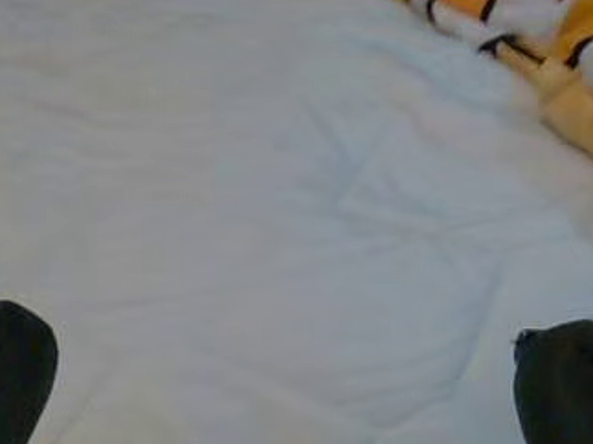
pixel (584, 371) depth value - 3.4 inches.
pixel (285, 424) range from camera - 12.3 inches.
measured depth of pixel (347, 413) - 12.4 inches.
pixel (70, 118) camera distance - 20.9 inches.
